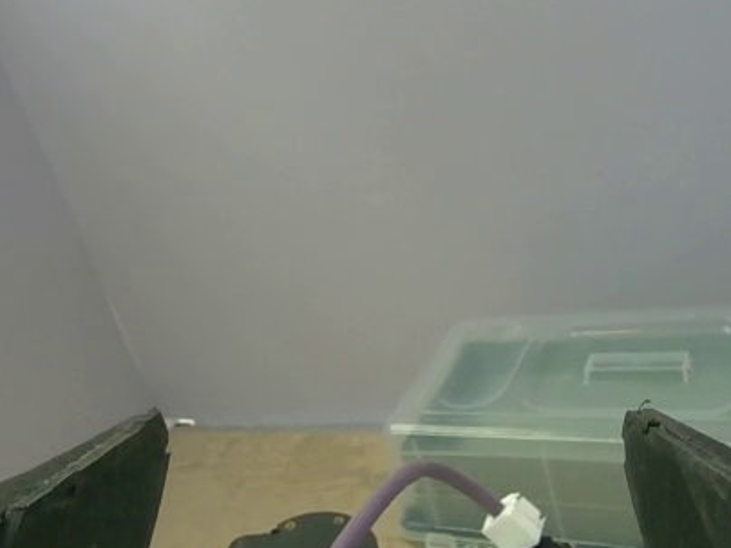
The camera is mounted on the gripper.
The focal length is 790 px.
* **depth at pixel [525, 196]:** 84 centimetres
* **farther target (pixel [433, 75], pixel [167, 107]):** Pixel [167, 107]
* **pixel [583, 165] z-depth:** 80 centimetres
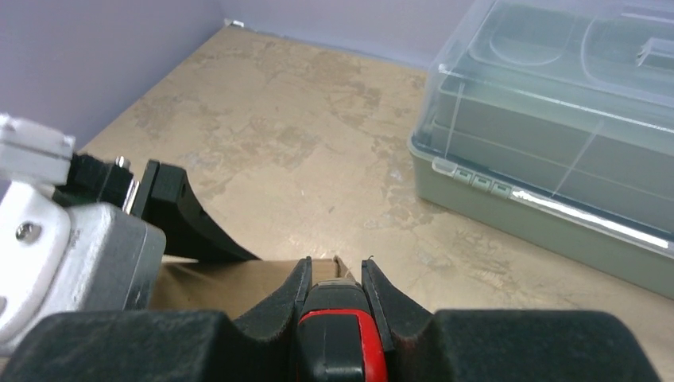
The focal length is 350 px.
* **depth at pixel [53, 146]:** 9 centimetres
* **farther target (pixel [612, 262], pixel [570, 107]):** Pixel [612, 262]
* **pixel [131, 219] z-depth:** 11 centimetres
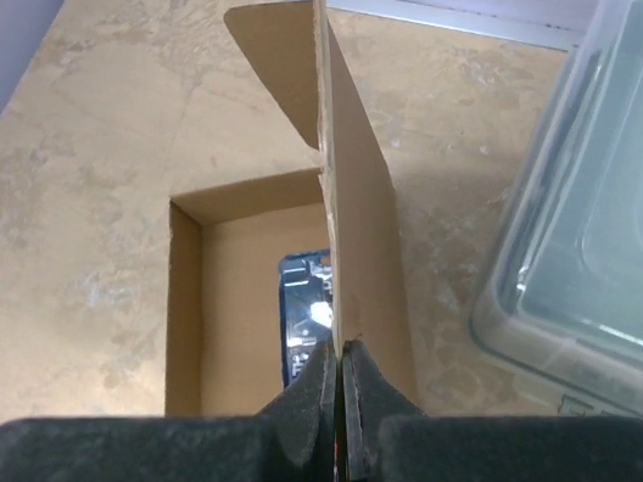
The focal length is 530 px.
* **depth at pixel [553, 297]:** 20 centimetres
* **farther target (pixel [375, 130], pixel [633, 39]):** Pixel [375, 130]
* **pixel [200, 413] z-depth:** 45 centimetres
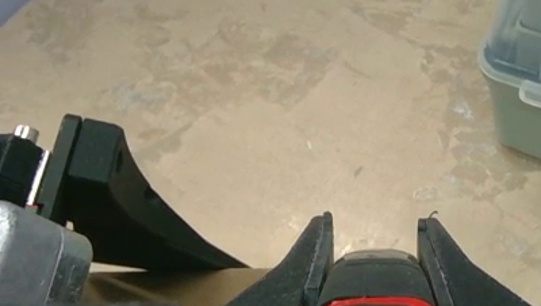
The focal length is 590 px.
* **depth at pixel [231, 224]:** 50 centimetres
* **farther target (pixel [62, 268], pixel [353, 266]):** Pixel [62, 268]
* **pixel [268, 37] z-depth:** 61 centimetres
